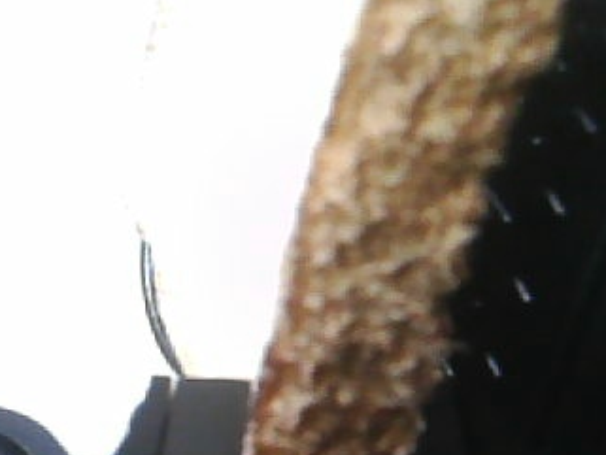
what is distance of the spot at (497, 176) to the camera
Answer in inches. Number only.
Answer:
5.5
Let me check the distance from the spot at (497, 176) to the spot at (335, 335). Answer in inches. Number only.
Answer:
2.9
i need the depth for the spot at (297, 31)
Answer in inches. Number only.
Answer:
6.8
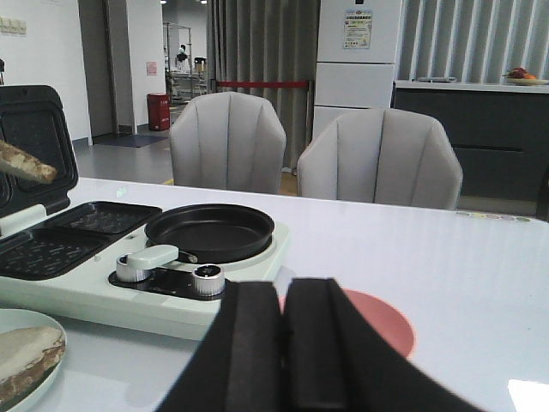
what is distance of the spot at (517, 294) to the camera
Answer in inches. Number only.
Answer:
21.8
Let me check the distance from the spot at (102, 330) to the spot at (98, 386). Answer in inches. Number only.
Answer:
3.2
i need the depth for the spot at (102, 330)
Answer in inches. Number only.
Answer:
17.8
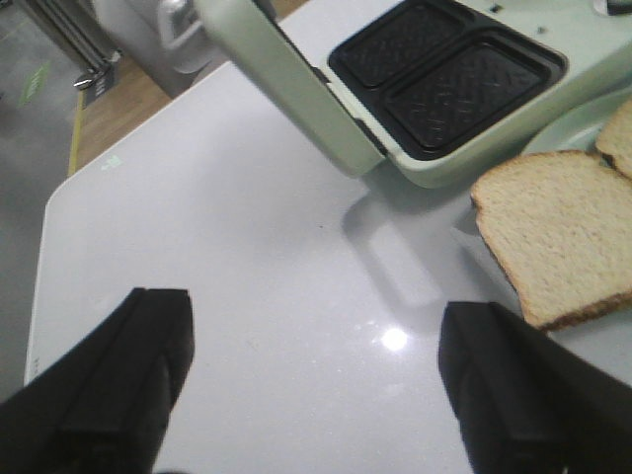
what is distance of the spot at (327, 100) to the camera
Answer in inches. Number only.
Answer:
12.3
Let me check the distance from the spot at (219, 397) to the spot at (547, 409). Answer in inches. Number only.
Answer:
14.7
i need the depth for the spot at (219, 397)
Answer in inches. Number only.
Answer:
16.1
